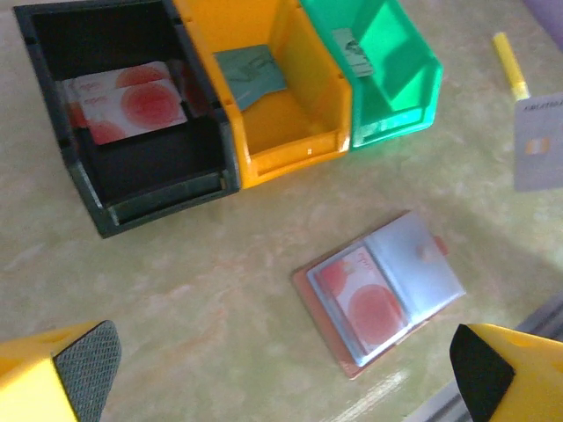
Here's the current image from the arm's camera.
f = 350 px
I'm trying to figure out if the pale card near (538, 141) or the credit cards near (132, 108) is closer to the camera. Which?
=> pale card
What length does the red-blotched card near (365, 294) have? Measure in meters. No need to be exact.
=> 0.09
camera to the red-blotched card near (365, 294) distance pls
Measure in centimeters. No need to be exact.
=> 32
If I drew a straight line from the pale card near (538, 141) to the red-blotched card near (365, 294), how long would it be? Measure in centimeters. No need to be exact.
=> 19
